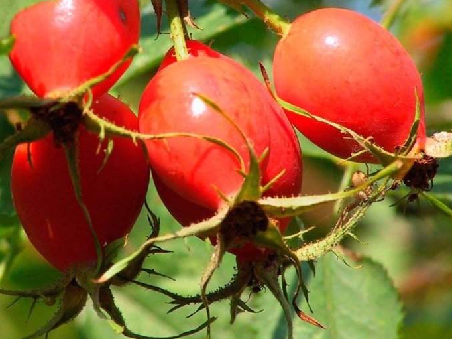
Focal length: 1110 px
**Question:** open gripper how much for the ripe red fruit at (274,168)? Answer in cm. Answer in a sentence.
**Answer:** The physical width of the ripe red fruit at (274,168) comes out to 1.8 centimeters.

**Question:** How wide does the hand have to open to take the thorny stem at (335,234)? Answer in cm. Answer in a sentence.
**Answer:** Width-wise, the thorny stem at (335,234) comes in at 0.2 centimeters.

**Question:** Let me check the distance from the fruit stem at (173,12) to the rose hip cluster at (192,112). Answer in cm. Reply in plain English.
**Answer:** Straight-line distance, the fruit stem at (173,12) to the rose hip cluster at (192,112): 2.1 centimeters.

